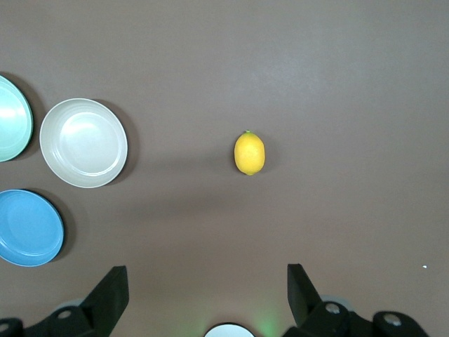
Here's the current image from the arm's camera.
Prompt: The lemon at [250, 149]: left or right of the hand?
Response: My answer: right.

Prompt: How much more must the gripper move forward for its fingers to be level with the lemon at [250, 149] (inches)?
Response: Roughly 15.3 in ahead of the tips.

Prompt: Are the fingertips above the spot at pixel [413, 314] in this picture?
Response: Yes.

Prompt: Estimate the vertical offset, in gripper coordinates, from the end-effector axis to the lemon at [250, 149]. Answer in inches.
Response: You'd move 2.2 in up.

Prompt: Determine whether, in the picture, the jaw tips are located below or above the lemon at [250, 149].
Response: The jaw tips appear below the lemon at [250, 149] in the picture.

